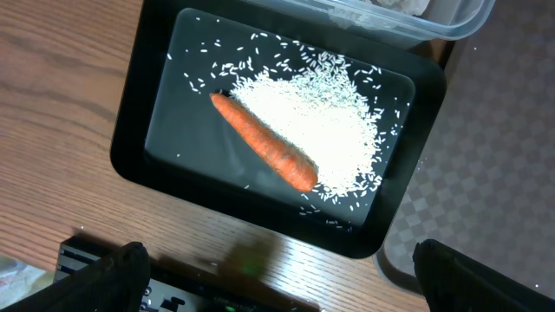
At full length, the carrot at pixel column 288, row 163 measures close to 0.13 m.
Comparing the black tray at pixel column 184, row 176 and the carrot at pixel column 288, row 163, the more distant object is the black tray.
